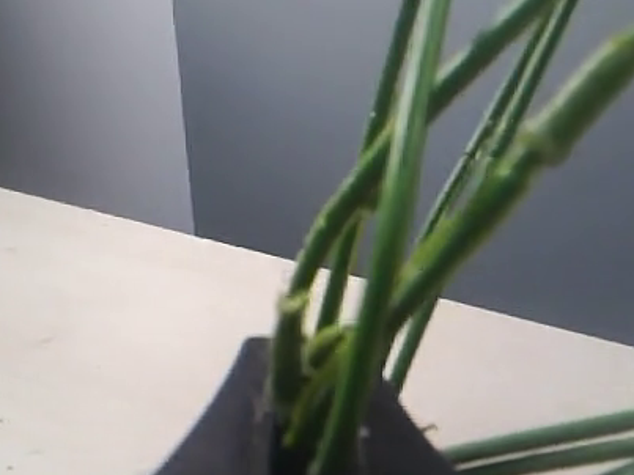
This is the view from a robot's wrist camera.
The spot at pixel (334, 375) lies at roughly 10.2 cm from the camera.
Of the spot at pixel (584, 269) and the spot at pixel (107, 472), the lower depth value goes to the spot at pixel (107, 472).
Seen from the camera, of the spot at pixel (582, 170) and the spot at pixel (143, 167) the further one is the spot at pixel (143, 167).
